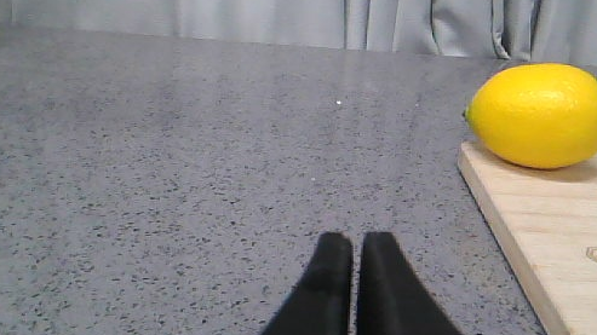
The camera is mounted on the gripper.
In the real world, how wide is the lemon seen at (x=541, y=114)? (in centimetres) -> 7.2 centimetres wide.
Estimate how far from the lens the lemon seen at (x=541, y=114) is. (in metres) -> Approximately 0.350 metres.
